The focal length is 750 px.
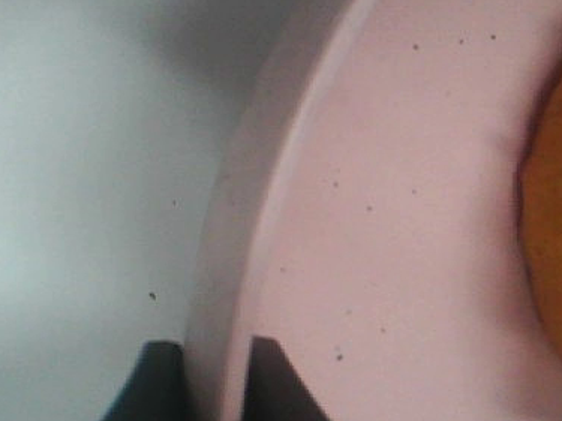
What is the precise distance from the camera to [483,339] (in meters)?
0.165

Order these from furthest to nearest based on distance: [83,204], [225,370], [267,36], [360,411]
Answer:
[267,36] > [83,204] > [360,411] > [225,370]

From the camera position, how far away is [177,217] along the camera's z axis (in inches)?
7.60

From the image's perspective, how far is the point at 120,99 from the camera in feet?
0.587

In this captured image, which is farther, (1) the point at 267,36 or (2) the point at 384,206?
(1) the point at 267,36

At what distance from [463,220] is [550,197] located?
0.062 feet

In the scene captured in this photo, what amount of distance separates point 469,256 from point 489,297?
1.0cm

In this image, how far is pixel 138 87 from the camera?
182 millimetres

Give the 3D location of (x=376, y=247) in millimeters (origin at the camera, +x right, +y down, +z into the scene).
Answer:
(19, 7, 149)

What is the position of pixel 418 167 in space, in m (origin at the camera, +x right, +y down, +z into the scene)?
(0.027, -0.009, 0.153)

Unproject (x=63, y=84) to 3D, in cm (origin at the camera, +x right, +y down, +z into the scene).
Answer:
(-5.0, -2.9, 16.8)

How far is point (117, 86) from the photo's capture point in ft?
0.583

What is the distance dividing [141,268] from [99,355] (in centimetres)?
2.4

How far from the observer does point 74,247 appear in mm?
173

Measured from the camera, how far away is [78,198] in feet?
0.567

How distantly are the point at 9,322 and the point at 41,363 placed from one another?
0.014m

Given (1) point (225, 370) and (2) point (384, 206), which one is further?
(2) point (384, 206)

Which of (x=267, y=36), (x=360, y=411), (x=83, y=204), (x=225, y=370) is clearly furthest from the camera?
(x=267, y=36)

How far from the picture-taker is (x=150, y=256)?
0.188m

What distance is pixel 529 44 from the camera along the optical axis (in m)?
0.161

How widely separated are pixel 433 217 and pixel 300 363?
0.043 metres
